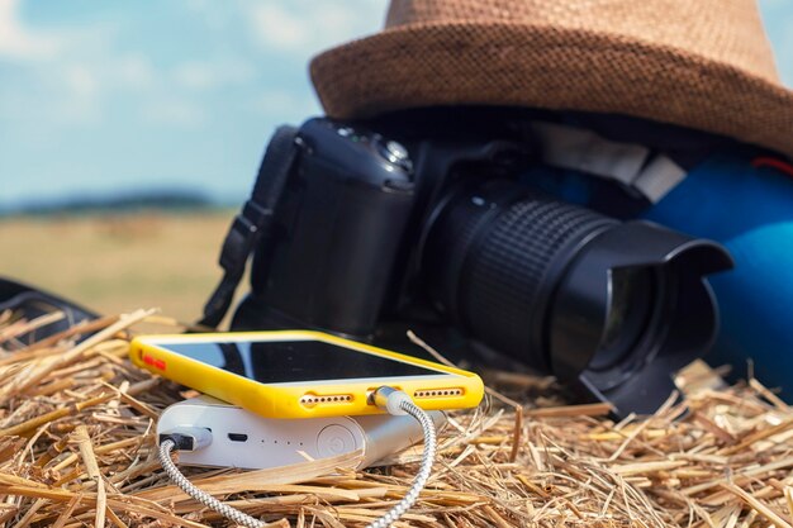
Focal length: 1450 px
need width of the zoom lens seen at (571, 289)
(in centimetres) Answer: About 6.5 centimetres.
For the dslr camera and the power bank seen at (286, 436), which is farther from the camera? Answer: The dslr camera.
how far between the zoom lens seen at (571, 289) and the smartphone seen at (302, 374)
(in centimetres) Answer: About 15.1 centimetres.
